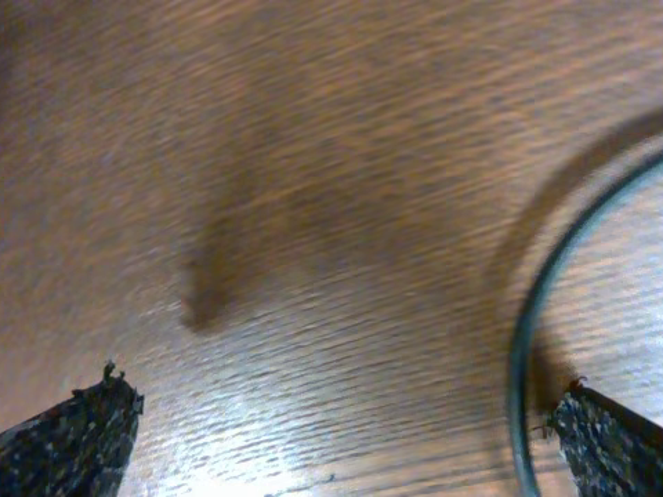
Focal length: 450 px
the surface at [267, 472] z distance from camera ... 0.116 meters
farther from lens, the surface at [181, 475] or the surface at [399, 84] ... the surface at [181, 475]
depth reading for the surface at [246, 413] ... 0.113 meters
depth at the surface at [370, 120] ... 0.088 meters
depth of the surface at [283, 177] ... 0.095 meters
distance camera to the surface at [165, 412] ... 0.118 meters
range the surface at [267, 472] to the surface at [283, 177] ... 0.076 meters
